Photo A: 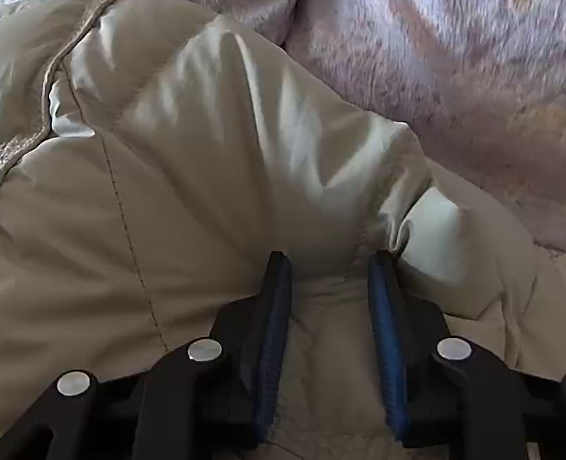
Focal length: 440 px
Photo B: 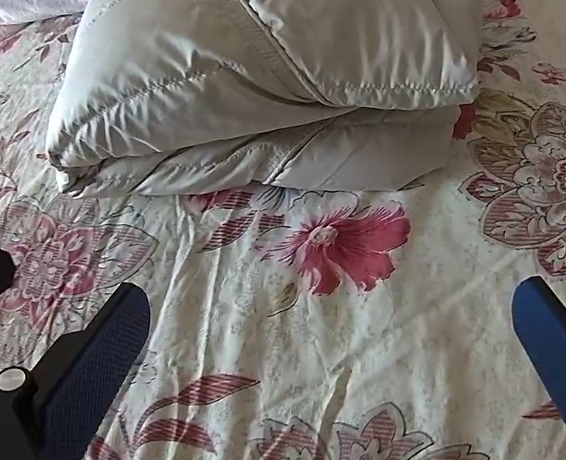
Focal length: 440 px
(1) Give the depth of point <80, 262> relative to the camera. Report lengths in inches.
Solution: 11.1
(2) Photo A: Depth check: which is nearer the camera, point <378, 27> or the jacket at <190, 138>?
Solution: jacket at <190, 138>
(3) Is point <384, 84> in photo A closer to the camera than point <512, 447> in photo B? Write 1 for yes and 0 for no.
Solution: 0
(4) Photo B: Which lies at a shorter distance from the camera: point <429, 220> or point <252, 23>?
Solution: point <252, 23>
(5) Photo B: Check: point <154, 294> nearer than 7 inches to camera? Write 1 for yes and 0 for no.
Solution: 0
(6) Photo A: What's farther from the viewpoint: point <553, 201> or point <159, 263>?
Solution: point <553, 201>
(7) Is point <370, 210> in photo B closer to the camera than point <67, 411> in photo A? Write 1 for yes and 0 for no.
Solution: 0
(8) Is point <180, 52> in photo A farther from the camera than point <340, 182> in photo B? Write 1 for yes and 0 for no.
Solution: 0
